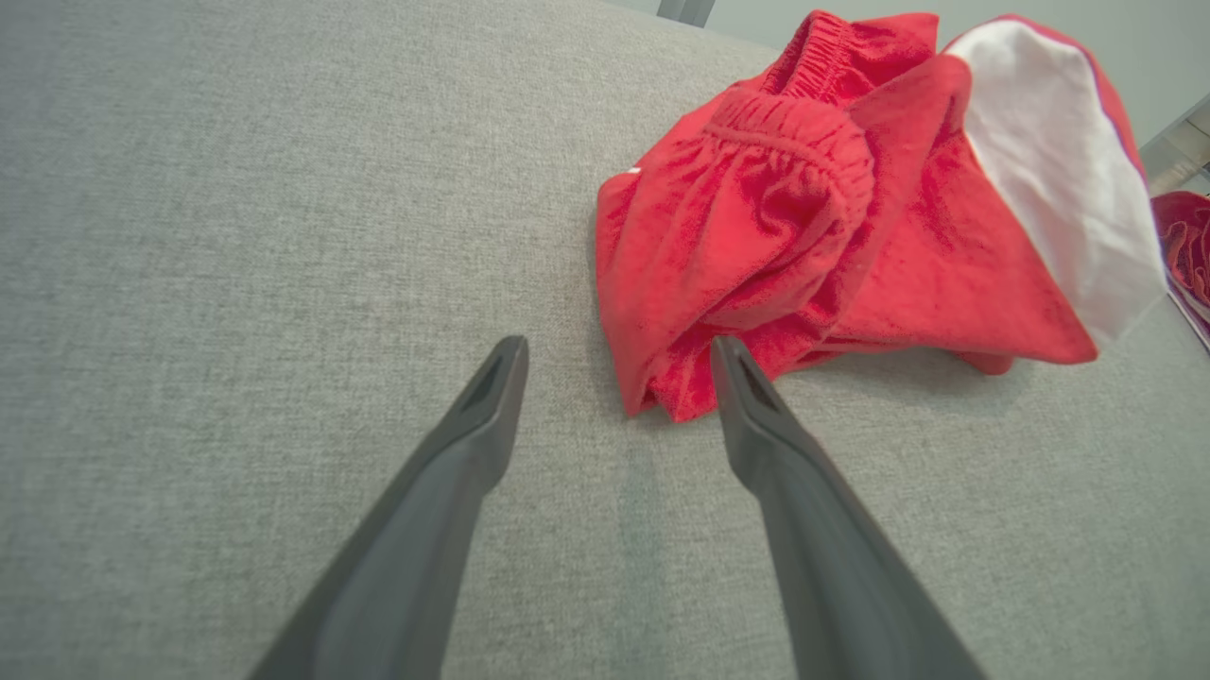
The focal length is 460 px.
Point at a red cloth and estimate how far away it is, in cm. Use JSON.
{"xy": [813, 232], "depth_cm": 10.4}
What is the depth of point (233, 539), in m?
0.099
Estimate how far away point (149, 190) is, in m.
0.134
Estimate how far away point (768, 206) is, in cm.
10.9
